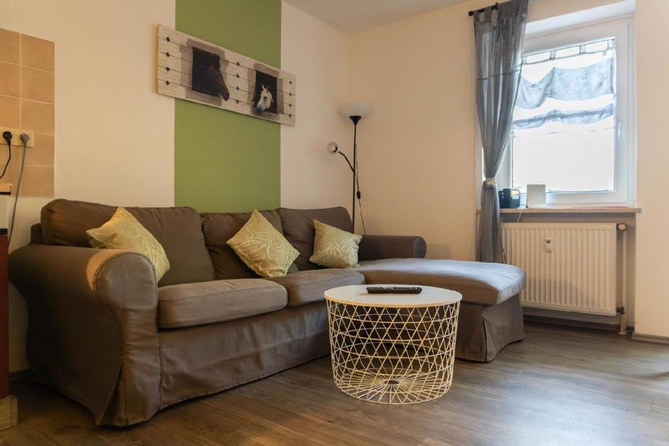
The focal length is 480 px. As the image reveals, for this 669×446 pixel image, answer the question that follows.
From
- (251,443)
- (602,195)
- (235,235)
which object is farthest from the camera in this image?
(602,195)

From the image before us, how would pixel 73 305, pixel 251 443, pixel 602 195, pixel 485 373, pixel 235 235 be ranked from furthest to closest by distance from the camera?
pixel 602 195 > pixel 235 235 > pixel 485 373 > pixel 73 305 > pixel 251 443

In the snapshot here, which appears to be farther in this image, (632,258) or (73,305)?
(632,258)

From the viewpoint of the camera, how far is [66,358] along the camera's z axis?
2.04 meters

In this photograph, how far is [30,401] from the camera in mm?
2047

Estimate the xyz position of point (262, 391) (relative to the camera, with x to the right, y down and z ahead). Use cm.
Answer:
(-32, 76, 216)

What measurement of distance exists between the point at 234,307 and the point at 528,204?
2.49 metres

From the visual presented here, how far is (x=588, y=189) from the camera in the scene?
3.53 meters

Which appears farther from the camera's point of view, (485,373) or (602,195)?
(602,195)

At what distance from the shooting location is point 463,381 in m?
2.27

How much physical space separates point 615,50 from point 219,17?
2842 millimetres

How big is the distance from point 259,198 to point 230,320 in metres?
1.59

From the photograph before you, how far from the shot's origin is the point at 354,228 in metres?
4.55

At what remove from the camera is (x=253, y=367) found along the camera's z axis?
2252 millimetres

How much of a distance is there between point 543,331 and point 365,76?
8.88ft

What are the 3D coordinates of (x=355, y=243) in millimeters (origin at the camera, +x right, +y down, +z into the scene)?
(154, 149, 3449)

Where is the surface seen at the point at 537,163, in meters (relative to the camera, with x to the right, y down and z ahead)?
(1.59, -0.47, 3.73)

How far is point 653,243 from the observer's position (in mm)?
3033

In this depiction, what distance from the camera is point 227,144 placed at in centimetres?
335

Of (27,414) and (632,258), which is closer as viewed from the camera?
(27,414)

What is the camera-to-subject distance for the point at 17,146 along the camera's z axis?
2312 millimetres

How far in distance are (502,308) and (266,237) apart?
4.81 ft

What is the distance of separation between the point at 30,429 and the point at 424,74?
3.67 meters
